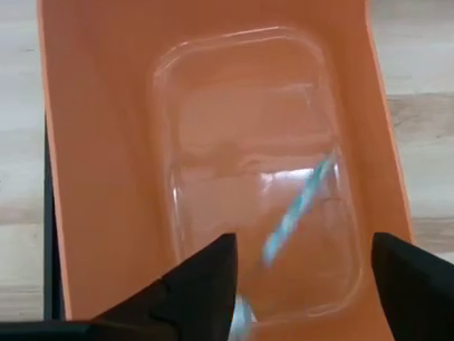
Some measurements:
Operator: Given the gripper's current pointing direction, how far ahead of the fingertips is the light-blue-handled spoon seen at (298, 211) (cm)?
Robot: Roughly 17.2 cm.
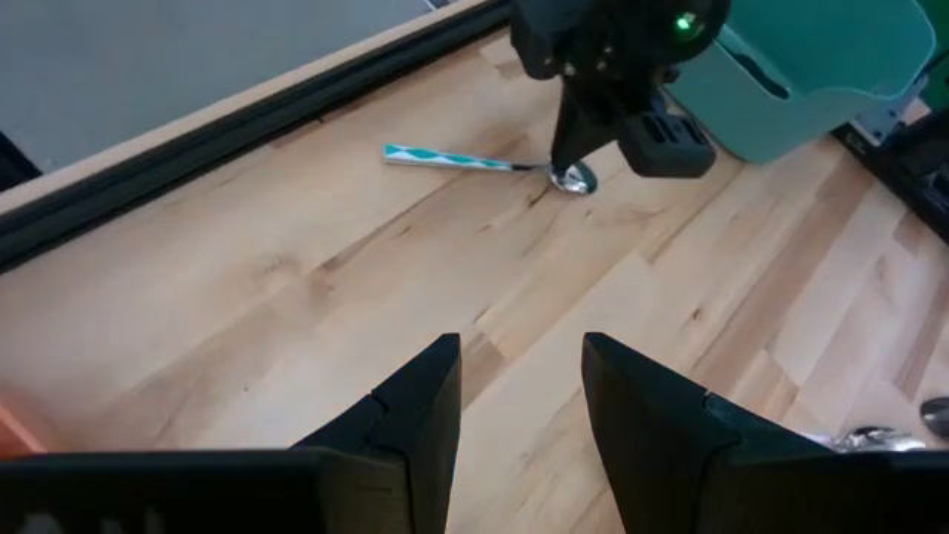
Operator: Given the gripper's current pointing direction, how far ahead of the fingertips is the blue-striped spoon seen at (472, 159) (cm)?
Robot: Roughly 29.0 cm.
